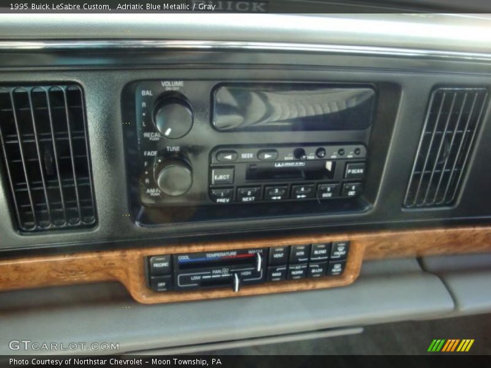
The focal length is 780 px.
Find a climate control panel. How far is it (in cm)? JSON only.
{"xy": [246, 267], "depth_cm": 62.9}
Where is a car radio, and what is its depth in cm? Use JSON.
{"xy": [251, 141], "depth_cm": 57.1}
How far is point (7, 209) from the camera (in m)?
0.55
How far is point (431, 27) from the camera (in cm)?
54.5
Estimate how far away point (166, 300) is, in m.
0.63
